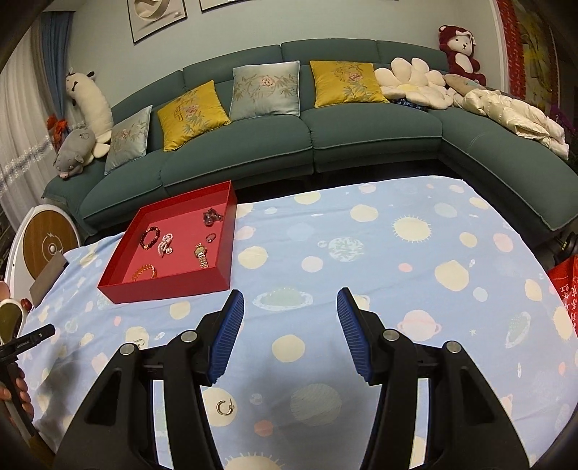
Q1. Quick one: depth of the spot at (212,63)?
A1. 1.120 m.

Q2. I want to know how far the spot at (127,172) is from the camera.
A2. 0.972 m.

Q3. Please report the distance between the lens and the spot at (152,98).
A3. 1.173 m.

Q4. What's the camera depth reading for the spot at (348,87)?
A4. 1.010 m.

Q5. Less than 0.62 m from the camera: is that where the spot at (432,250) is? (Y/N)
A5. Y.

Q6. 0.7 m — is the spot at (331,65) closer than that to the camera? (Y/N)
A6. N.

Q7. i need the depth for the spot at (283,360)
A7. 0.206 m.

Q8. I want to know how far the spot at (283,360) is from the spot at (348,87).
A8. 1.288 m.

